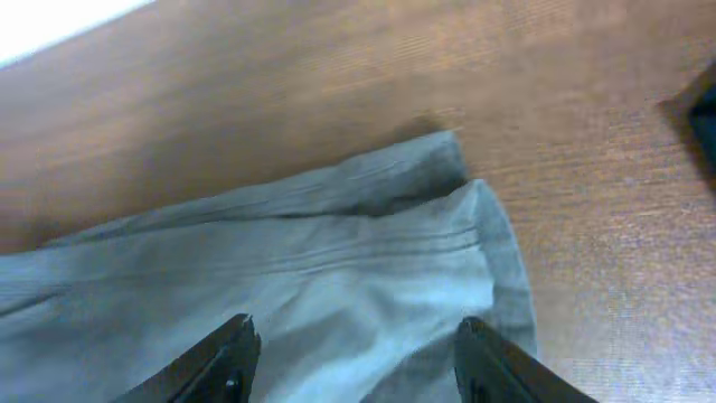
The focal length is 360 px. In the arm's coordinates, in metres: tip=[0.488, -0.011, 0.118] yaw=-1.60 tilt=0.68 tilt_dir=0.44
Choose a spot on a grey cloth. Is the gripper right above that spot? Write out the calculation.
Grey cloth: at (359, 251)
Going straight down, the gripper lands at: (426, 296)
Offset right in the picture ≈ -0.041 m
Offset up in the picture ≈ 0.026 m
Picture right, in the arm's axes = (cos(yaw), sin(yaw)) = (cos(-1.60), sin(-1.60)) = (-0.029, -1.000)
Picture up, in the arm's axes = (-sin(yaw), cos(yaw)) = (1.000, -0.029)
Move = offset right * picture right + offset up * picture up = -0.041 * (-0.029, -1.000) + 0.026 * (1.000, -0.029) = (0.027, 0.040) m
New position = tip + move = (0.488, -0.011) + (0.027, 0.040) = (0.515, 0.029) m
Distance to move = sqrt(0.027^2 + 0.040^2) = 0.048 m
Lined up (within 0.02 m)? 0.048 >= 0.02, so no
